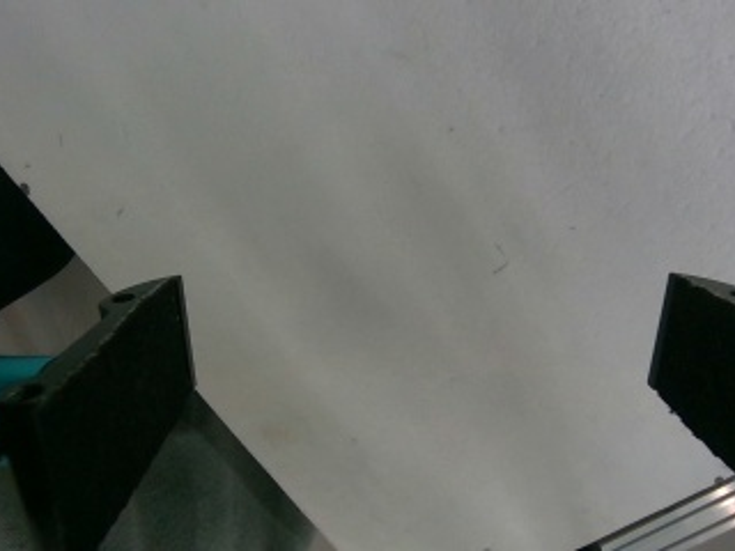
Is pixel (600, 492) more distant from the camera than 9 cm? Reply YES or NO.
YES

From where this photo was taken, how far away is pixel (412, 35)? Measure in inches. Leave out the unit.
5.0

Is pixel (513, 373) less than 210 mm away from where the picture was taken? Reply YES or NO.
YES

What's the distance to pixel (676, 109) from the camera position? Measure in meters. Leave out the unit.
0.133

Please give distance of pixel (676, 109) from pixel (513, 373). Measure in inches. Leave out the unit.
3.4

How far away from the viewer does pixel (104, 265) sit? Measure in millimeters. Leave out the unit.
143

